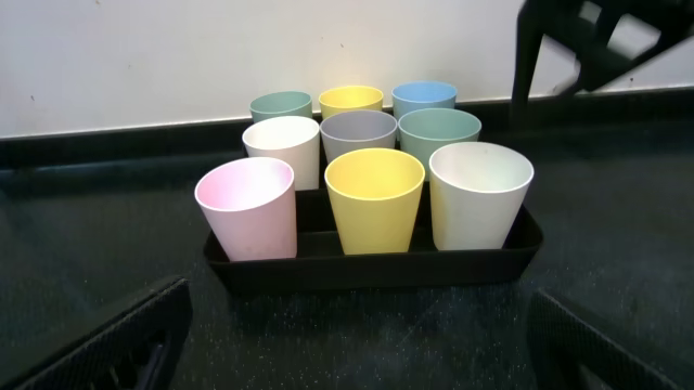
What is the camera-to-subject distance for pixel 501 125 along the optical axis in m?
0.511

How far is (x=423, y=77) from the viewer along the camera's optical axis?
0.505m

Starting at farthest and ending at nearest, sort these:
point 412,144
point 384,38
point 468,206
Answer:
1. point 384,38
2. point 412,144
3. point 468,206

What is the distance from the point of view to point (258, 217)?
0.264m

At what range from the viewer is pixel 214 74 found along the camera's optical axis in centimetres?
50.8

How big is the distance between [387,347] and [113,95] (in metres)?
0.530

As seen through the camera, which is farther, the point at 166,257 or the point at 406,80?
the point at 406,80

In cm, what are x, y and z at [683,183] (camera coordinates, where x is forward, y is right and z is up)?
(37.5, 37.1, 1.3)

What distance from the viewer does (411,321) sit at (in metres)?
0.266

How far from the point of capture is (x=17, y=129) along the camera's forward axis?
0.549 metres

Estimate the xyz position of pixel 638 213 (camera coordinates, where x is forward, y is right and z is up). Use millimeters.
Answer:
(340, 292, -18)

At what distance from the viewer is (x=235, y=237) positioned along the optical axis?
0.272m

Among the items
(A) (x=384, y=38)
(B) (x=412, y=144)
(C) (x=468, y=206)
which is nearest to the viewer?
(C) (x=468, y=206)

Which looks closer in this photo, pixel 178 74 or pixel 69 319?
pixel 69 319

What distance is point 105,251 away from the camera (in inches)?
14.34

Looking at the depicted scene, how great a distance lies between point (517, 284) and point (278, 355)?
19.8cm

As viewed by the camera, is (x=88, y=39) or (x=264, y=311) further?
(x=88, y=39)

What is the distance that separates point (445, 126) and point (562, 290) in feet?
0.672

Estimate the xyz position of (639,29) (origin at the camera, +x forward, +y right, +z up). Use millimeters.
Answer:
(432, 372, 206)

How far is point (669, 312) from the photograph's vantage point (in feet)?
0.828

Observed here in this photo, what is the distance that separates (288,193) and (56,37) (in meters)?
0.458

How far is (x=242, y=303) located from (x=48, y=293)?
0.621 feet

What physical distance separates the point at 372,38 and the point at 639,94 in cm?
38.4
